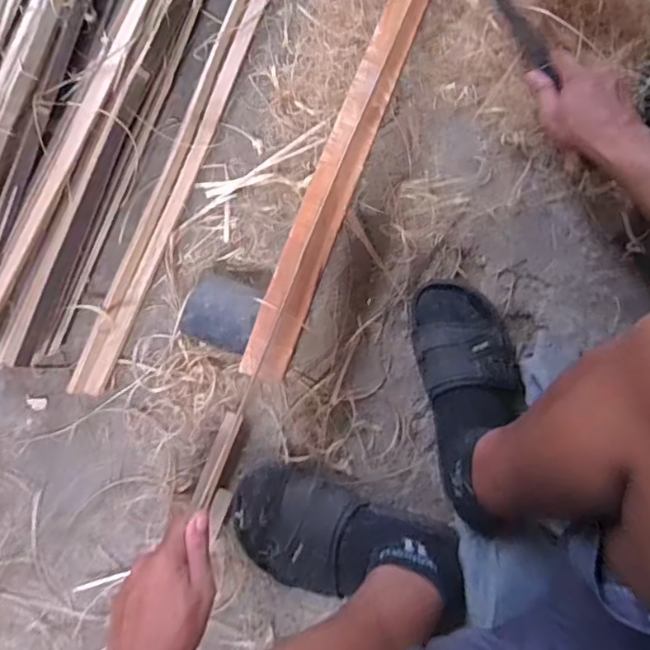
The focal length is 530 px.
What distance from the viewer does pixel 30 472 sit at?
0.695 m

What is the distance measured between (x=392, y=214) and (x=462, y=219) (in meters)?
0.089

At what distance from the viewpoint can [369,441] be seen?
0.671m

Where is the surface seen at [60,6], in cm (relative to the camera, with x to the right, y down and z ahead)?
(-32.6, -39.5, 61.4)

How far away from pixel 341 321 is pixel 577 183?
0.348 meters

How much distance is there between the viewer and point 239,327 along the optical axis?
2.011ft

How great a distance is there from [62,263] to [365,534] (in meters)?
0.452

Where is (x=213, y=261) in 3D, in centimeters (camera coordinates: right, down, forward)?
(-13.7, -8.8, 67.9)

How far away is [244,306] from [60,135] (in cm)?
30.5

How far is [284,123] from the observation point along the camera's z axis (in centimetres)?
66.3

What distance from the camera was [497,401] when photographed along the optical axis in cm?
59.6

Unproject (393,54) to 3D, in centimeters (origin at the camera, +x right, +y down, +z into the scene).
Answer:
(8.3, -32.6, 58.6)

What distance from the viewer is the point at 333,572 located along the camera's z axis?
61.8 cm

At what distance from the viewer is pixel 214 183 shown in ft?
2.213

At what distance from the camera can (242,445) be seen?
26.50 inches

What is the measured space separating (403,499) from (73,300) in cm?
45.2

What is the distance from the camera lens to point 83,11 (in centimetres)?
62.9

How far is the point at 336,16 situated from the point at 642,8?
1.272 feet

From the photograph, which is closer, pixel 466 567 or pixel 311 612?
pixel 466 567
